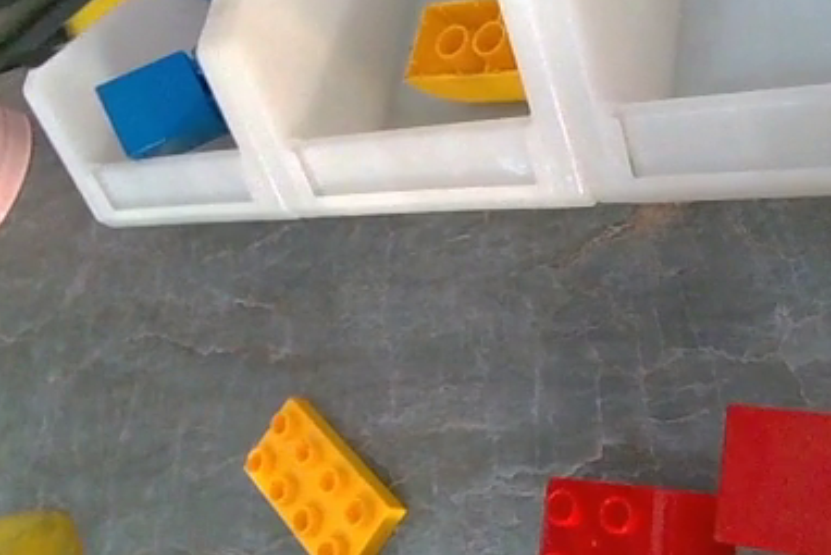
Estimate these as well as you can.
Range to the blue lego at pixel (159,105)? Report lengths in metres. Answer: 0.344 metres
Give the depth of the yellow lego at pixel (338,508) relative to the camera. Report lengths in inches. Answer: 11.0 inches
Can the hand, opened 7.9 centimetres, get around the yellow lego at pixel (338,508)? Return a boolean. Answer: True
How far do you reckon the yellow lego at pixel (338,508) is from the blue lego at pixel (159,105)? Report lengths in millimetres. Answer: 178 millimetres
